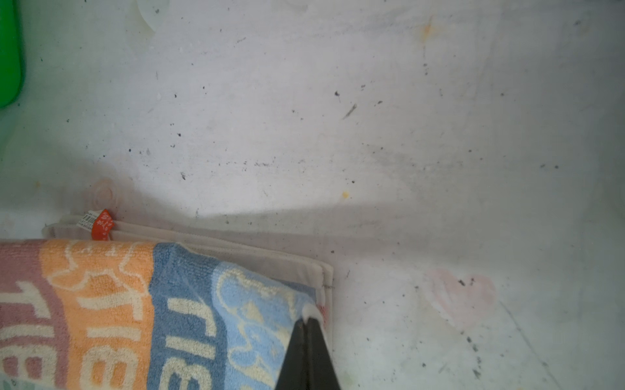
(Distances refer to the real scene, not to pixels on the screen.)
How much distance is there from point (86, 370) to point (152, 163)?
0.161m

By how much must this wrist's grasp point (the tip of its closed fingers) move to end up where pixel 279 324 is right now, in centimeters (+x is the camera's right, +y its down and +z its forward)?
(-1.2, 0.5, 1.4)

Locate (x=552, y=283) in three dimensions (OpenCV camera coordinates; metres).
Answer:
(0.132, 0.039, 0.117)

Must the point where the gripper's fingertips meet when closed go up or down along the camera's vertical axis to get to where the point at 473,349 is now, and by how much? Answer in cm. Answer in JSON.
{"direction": "down", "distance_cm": 2.8}

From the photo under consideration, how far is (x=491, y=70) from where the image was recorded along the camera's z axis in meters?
0.122

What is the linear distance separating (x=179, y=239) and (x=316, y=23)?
17.7cm

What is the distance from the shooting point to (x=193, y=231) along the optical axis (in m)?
0.171

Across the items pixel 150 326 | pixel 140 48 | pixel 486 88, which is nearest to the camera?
pixel 486 88

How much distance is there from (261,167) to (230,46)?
87 mm

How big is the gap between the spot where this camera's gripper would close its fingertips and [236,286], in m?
0.045

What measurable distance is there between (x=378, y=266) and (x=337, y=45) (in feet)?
0.445

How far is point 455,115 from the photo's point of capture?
12.6 centimetres

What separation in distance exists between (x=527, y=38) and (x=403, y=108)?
0.068 meters

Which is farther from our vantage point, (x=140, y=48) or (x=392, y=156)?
(x=140, y=48)

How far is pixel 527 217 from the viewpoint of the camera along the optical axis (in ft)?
0.391

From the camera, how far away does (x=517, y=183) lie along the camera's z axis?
120 mm

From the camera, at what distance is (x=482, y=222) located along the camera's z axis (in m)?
0.124

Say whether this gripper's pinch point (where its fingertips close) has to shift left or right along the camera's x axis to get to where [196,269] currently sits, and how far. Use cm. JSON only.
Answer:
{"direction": "left", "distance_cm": 6.4}

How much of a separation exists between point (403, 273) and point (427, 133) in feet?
0.265

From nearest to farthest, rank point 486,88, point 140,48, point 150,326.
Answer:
point 486,88, point 150,326, point 140,48

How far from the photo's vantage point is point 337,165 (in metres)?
0.143

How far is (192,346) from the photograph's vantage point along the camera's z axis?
148 millimetres

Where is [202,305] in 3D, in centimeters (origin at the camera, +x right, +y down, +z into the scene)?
(-6.5, 5.8, 13.7)

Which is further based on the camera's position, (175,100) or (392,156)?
(175,100)

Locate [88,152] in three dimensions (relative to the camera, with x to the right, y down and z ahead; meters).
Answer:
(-0.197, -0.045, 0.196)

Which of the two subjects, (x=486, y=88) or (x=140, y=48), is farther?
(x=140, y=48)

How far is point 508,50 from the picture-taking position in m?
0.119
